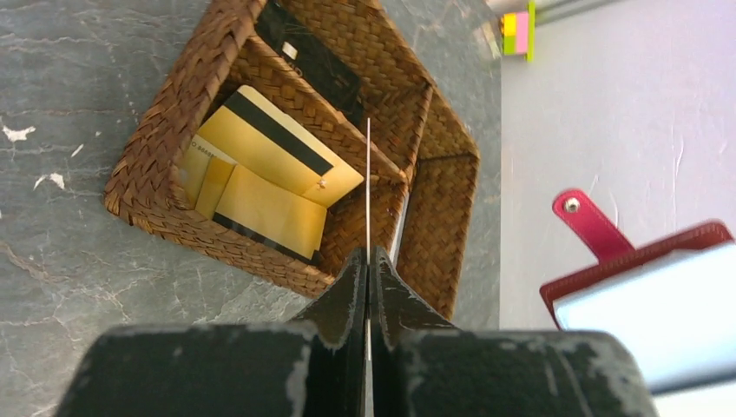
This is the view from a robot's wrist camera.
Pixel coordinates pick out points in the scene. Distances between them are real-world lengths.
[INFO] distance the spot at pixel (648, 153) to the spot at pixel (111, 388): 66.6 cm.
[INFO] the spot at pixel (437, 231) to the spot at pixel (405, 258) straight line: 4.3 cm.
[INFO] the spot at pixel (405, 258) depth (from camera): 38.4 cm.
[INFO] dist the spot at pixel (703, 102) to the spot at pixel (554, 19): 26.7 cm.
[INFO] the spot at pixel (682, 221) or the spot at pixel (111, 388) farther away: The spot at pixel (682, 221).
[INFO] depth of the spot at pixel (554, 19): 64.5 cm.
